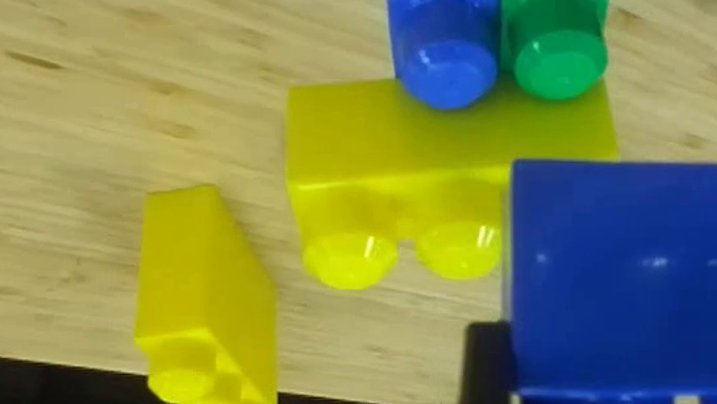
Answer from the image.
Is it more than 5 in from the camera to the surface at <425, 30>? yes
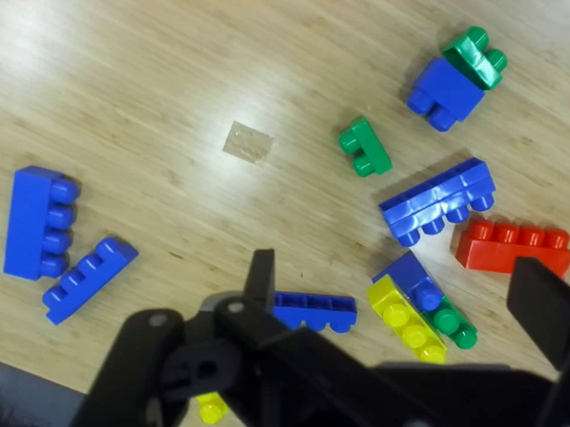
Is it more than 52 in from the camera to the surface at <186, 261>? no
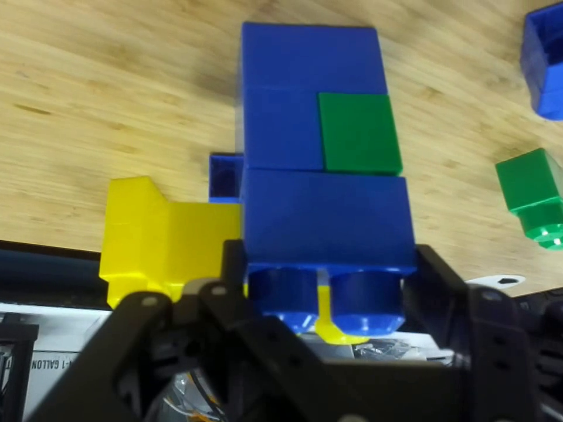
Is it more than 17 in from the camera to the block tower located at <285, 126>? no
